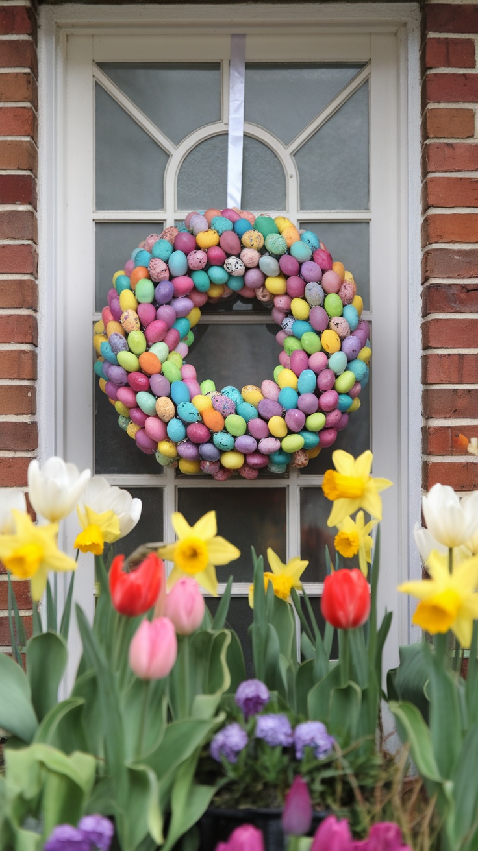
- How far is the egg wreath @ [168, 336] from me, looking through this camera?
- Around 1.94 metres.
- Is the frosted glass pane @ [338, 159] in front of the spot at pixel [412, 675], as seen from the camera? (Y/N)
- N
- Does the spot at pixel [284, 567] appear closer to the camera than the spot at pixel [17, 174] in this picture? (Y/N)
- Y
- distance camera the red brick @ [450, 333]
- Roughly 1.98 metres from the viewpoint.
- Quick one: depth of the spot at pixel [252, 327]?
- Somewhere near 2.11 metres.
- The egg wreath @ [168, 336] is how far from the frosted glass pane @ [338, 159]?
- Roughly 0.57 metres in a straight line.
